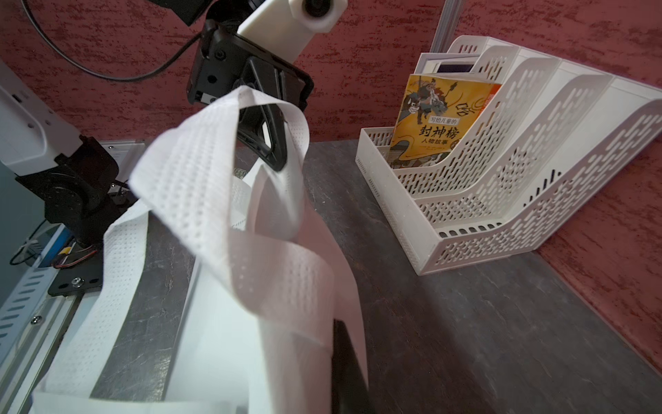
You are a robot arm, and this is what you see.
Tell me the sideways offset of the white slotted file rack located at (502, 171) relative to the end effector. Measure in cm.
29.7 cm to the right.
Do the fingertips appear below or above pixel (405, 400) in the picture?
Above.
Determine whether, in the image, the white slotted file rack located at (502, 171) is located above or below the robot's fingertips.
Above.
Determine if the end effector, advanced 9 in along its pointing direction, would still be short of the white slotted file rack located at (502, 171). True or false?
true
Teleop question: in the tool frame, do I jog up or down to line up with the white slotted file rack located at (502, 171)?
Down.
